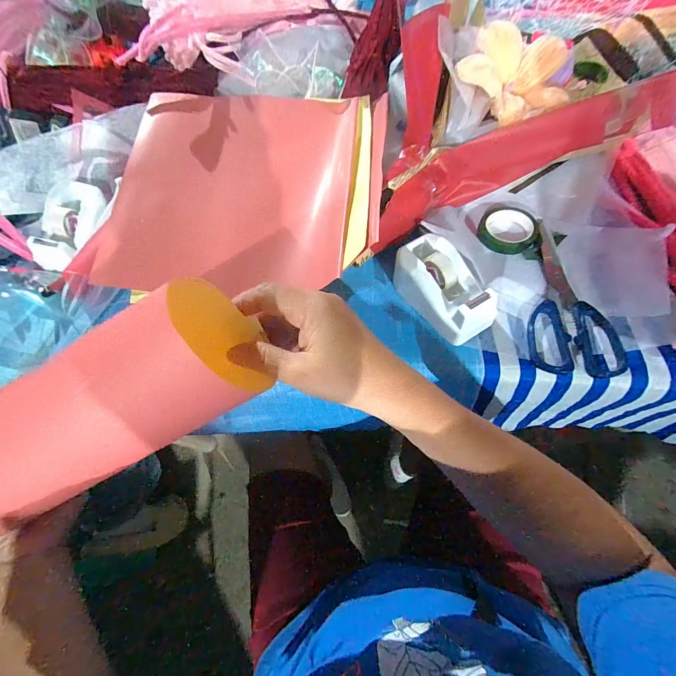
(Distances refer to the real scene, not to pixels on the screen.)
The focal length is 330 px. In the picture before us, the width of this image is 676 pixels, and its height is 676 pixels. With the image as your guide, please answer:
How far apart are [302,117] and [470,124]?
0.20 metres

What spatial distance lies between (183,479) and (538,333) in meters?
0.94

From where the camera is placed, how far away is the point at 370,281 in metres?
0.35

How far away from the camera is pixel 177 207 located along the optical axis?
0.37 m

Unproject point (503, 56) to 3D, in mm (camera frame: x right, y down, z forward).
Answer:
(160, -271, 320)

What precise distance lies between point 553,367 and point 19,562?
1.541 ft

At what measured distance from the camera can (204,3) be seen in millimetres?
433

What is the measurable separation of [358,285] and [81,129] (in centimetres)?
38.0

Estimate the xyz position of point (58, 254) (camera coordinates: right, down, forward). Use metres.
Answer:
(-0.294, -0.088, 0.349)

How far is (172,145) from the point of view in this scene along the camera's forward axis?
0.39 meters

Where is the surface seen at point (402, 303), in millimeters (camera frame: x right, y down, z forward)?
(65, -35, 334)

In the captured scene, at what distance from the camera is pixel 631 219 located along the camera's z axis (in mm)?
331

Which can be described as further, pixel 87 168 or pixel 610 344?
pixel 87 168

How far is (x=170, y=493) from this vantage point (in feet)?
2.88

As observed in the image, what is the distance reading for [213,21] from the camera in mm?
446

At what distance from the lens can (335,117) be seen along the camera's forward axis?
413mm

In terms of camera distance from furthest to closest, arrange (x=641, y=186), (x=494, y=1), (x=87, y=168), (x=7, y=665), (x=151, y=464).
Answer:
(x=151, y=464), (x=494, y=1), (x=87, y=168), (x=641, y=186), (x=7, y=665)

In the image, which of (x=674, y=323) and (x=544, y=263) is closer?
(x=674, y=323)

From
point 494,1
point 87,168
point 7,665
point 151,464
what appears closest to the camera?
point 7,665

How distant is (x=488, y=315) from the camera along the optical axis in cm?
29.0

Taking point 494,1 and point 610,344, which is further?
point 494,1

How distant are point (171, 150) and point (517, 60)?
0.38 metres

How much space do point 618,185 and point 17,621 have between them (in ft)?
2.23
